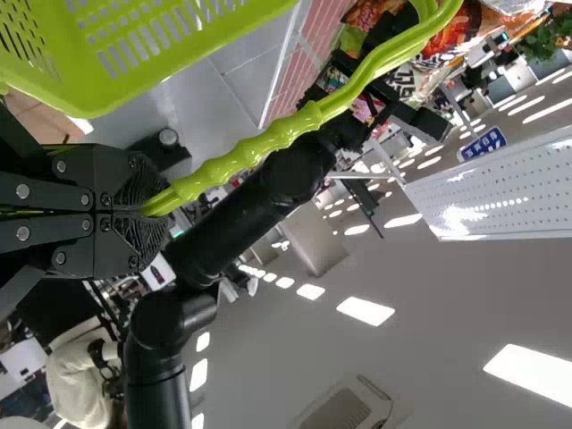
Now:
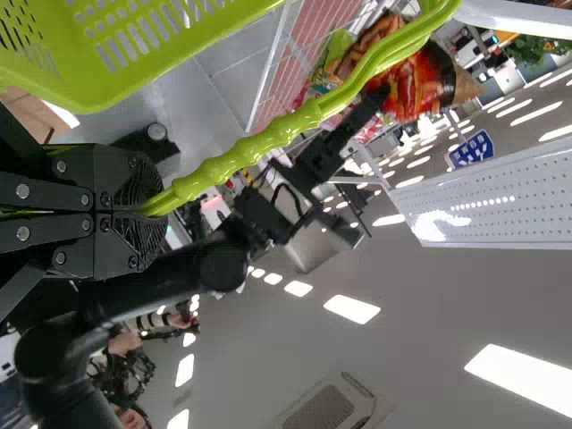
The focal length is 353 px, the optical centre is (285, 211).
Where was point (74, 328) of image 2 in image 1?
moved
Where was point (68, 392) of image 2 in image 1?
moved
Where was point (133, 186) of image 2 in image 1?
on the gripper
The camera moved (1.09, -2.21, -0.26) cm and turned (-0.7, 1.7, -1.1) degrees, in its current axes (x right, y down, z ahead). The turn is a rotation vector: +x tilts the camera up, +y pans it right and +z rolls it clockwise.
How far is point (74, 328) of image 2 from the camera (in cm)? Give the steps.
Match in image 1: it moved, so can't triangulate
Depth by eye ≈ 47.2 cm
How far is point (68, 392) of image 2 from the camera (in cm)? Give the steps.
Match in image 1: it moved, so can't triangulate
Depth by eye ≈ 46.5 cm
